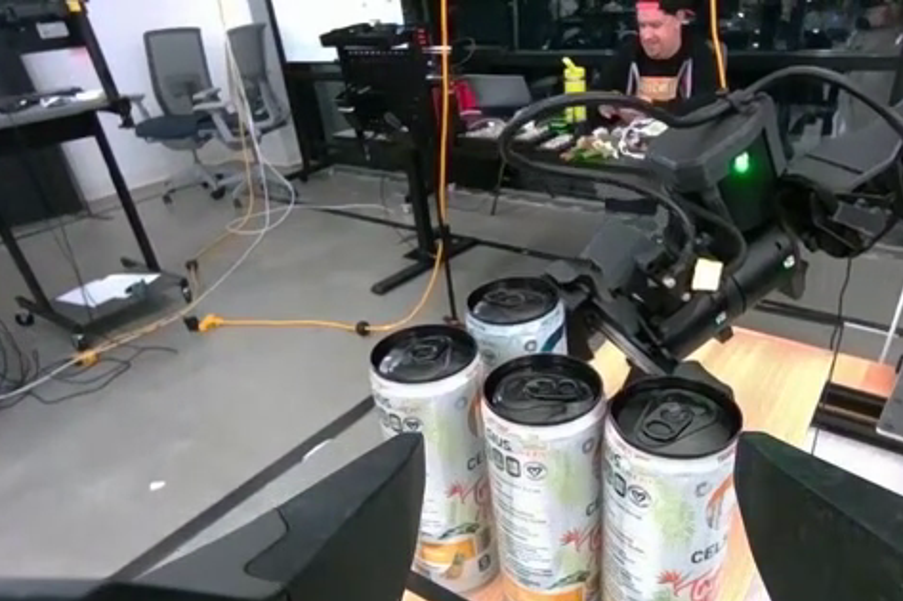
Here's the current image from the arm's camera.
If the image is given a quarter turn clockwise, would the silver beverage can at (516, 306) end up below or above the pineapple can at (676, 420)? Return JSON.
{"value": "above"}
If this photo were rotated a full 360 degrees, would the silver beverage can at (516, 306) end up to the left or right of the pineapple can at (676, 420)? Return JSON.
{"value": "left"}
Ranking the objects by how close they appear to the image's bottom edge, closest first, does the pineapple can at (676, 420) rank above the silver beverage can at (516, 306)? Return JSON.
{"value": "yes"}
